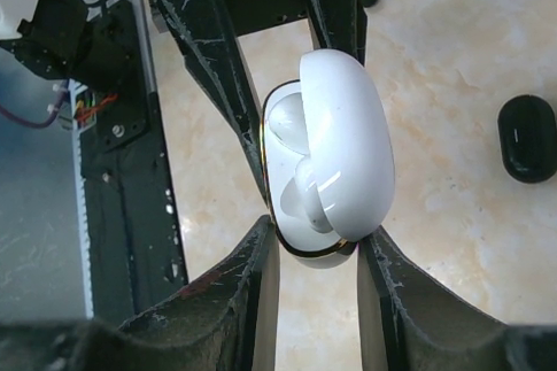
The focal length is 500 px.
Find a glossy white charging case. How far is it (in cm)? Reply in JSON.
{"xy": [346, 125], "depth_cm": 11.3}
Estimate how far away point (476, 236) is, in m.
0.375
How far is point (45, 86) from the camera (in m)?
0.654
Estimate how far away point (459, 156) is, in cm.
39.7
